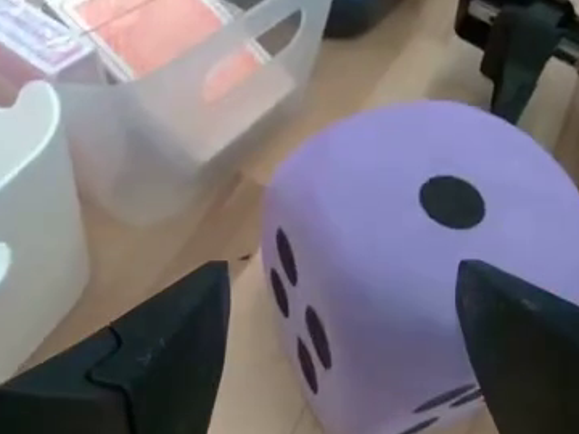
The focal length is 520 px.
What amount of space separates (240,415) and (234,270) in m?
0.055

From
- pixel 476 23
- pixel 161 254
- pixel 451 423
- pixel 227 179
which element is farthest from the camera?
pixel 476 23

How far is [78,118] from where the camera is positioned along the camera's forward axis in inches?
6.46

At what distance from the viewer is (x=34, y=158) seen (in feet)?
0.435

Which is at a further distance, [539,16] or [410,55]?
[410,55]

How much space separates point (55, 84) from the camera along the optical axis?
0.163 m

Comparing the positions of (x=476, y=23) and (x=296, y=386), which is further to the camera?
(x=476, y=23)

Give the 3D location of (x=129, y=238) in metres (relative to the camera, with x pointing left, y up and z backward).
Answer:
(0.065, -0.009, -0.213)

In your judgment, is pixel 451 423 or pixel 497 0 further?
pixel 497 0

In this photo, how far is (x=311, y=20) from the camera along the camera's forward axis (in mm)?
212

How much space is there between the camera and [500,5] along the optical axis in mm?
239

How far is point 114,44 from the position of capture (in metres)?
0.213

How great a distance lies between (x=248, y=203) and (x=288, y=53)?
66 millimetres

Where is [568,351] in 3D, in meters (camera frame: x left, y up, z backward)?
(-0.038, -0.018, -0.070)

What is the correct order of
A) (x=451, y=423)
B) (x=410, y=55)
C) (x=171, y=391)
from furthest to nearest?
(x=410, y=55) > (x=451, y=423) > (x=171, y=391)

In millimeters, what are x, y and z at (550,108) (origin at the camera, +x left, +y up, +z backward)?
(-142, 59, -275)

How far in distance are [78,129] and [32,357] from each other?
0.081m

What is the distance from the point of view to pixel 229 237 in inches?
8.55

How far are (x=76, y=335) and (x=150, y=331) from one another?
0.132 metres

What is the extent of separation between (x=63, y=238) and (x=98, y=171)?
0.036 meters

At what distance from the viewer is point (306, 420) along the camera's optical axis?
17.8 cm

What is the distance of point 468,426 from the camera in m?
0.180
